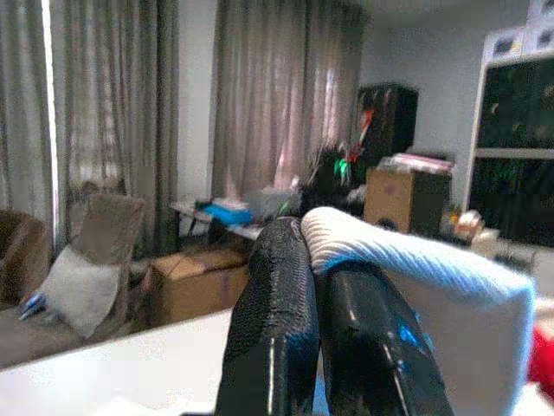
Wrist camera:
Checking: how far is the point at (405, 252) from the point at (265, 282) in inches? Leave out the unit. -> 1.2
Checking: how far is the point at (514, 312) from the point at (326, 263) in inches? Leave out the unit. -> 1.7
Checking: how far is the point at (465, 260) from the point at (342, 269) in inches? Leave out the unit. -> 1.1
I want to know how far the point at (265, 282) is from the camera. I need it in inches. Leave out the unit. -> 2.6
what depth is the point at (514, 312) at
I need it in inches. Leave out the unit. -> 2.9
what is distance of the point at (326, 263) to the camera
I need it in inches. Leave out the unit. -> 2.8
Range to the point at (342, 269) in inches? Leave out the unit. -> 2.7
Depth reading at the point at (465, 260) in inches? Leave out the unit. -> 2.9
